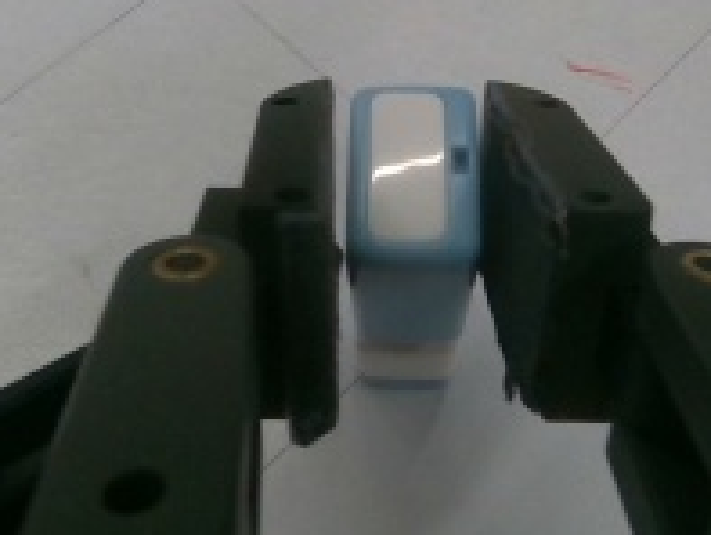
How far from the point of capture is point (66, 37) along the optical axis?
164 mm

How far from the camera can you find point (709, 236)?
145 millimetres

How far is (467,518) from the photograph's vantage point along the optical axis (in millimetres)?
128

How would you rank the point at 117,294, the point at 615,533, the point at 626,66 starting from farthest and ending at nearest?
the point at 626,66
the point at 615,533
the point at 117,294

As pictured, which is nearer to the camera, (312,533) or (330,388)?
(330,388)

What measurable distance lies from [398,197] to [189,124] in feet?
0.237

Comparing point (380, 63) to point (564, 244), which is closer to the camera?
point (564, 244)

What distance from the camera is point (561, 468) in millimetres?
130

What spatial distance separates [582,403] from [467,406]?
0.151 ft

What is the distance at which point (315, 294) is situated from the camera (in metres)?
0.085

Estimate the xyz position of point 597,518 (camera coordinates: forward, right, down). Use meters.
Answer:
(0.127, 0.039, 0.040)

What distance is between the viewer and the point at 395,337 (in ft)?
0.364

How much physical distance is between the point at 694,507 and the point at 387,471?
6.6 centimetres

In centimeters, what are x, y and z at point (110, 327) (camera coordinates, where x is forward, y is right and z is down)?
(6.8, -2.1, 0.5)

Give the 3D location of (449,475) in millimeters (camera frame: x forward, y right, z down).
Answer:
(130, 15, 34)

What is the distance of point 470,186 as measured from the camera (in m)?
0.099

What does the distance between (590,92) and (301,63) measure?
2.33 inches

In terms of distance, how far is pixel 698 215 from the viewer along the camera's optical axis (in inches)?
5.77

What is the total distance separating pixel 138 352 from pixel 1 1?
0.443 feet

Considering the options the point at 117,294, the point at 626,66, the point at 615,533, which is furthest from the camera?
the point at 626,66

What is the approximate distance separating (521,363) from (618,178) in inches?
0.93

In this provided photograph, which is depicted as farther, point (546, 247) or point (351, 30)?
point (351, 30)

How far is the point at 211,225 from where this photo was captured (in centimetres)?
9.0
